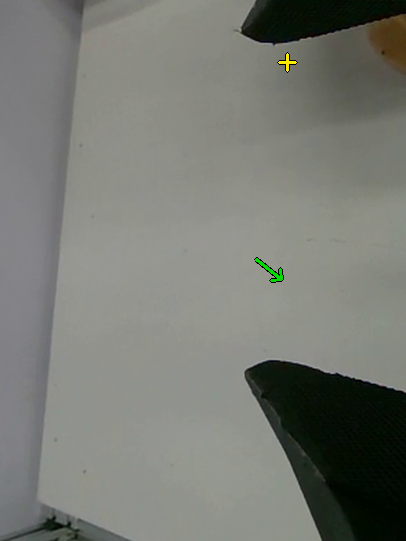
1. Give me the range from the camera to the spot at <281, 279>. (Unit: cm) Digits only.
52
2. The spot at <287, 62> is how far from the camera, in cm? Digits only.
54
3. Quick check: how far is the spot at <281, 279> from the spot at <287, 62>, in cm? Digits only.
22
